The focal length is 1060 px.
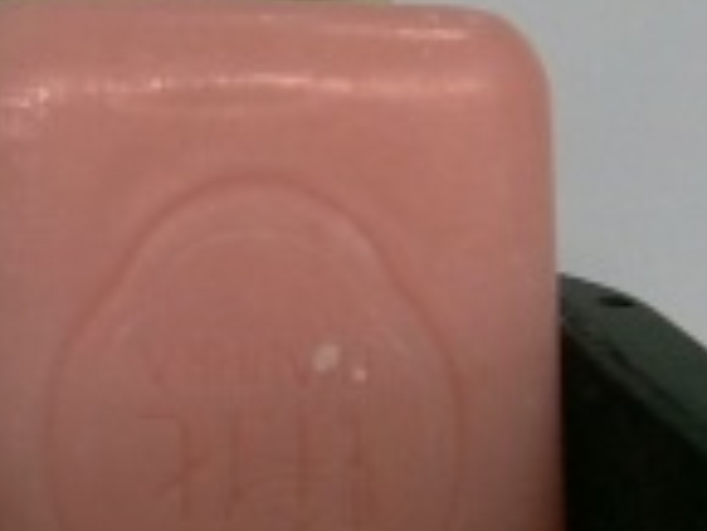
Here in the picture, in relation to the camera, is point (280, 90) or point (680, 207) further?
point (680, 207)

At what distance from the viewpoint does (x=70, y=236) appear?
7.7cm

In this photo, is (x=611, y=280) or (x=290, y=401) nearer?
(x=290, y=401)

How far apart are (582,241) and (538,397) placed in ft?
0.28

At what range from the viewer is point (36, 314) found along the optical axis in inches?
3.00

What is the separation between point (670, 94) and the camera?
181 millimetres

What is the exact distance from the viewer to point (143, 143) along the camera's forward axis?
0.08m

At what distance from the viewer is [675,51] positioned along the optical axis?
0.18m

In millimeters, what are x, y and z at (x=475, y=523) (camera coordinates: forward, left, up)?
(83, -9, -19)

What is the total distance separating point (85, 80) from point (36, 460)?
29mm

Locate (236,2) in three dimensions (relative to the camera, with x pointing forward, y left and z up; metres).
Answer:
(0.085, 0.010, 0.021)

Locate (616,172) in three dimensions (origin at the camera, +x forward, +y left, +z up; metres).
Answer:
(0.174, -0.039, 0.014)

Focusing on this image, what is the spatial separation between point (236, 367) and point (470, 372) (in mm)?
18

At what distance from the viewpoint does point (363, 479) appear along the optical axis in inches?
3.17

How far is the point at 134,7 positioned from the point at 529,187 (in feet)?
0.11

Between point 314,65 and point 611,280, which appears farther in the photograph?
point 611,280

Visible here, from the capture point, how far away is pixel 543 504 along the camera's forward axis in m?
0.09

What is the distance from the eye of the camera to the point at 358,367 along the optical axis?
0.08 m

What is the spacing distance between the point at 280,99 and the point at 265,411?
0.02 metres

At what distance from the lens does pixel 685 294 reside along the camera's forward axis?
0.556 ft
